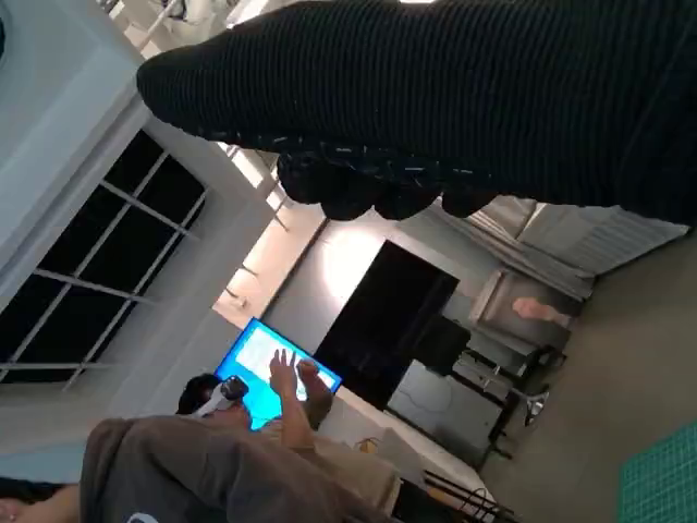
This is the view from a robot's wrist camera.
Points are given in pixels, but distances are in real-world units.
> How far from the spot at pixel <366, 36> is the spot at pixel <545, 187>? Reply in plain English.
The real-world distance between the spot at pixel <545, 187> and the spot at pixel <366, 36> is approximately 0.035 m.
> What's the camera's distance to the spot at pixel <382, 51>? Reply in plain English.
The spot at pixel <382, 51> has a depth from the camera of 0.066 m.
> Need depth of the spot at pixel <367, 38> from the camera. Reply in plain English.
The distance between the lens and the spot at pixel <367, 38> is 0.067 m.
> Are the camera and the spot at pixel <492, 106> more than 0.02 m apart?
Yep.
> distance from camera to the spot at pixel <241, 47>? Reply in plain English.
The depth of the spot at pixel <241, 47> is 0.078 m.
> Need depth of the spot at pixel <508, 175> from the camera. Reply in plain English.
The spot at pixel <508, 175> lies at roughly 0.065 m from the camera.
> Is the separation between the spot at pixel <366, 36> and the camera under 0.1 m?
Yep.
